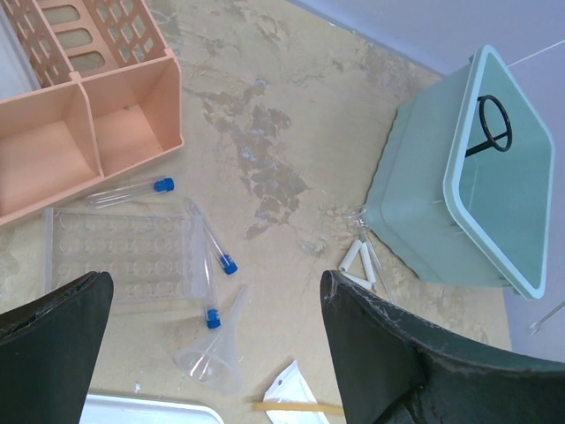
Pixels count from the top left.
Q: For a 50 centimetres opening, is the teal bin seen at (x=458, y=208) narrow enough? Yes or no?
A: Yes
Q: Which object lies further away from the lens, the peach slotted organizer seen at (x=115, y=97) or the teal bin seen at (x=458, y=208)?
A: The teal bin
